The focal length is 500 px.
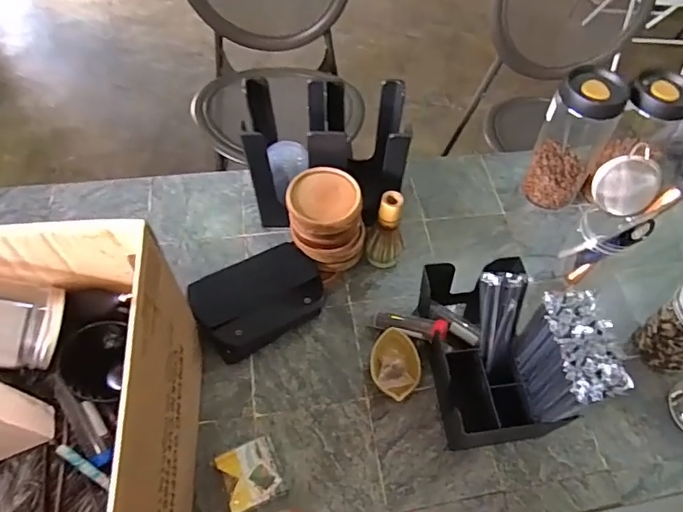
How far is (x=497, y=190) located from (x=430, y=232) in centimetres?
17.0

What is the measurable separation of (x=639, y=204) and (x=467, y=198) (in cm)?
28.9

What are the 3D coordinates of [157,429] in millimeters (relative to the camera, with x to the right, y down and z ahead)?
(-170, 163, 484)

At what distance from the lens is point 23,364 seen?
22.01 inches

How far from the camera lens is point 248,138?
704 millimetres

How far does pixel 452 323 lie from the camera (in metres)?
0.710

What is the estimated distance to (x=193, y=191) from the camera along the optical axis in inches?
35.53

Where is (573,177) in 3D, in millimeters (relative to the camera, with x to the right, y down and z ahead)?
(417, -140, 859)

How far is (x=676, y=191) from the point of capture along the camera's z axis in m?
0.653

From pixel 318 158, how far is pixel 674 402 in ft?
2.014

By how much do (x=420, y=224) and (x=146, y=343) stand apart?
1.686ft

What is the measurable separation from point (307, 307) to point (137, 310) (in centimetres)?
28.4

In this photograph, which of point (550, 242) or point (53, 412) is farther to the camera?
point (550, 242)

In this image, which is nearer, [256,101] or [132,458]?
[132,458]

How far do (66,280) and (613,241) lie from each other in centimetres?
71.7

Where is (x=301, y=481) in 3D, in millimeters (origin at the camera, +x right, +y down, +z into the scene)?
(-48, 281, 617)

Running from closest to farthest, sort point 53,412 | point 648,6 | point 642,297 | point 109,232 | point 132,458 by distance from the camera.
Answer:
1. point 132,458
2. point 109,232
3. point 53,412
4. point 642,297
5. point 648,6

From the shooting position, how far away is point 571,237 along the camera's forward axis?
2.579ft

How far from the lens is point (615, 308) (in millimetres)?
819

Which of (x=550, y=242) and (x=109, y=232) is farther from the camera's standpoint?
(x=550, y=242)

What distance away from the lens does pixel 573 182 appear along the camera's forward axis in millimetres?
860

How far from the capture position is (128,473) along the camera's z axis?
1.330ft

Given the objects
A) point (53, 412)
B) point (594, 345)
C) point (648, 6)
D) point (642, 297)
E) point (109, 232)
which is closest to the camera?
point (594, 345)
